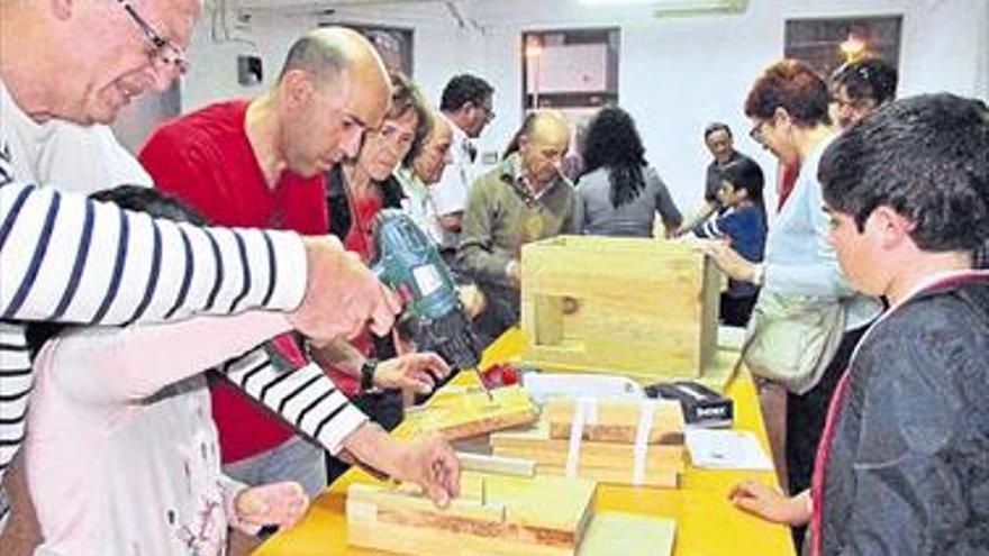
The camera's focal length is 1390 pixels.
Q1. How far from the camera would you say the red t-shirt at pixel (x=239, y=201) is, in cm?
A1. 236.3

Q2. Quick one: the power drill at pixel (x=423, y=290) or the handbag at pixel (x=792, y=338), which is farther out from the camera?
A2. handbag

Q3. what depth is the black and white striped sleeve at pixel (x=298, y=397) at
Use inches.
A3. 80.8

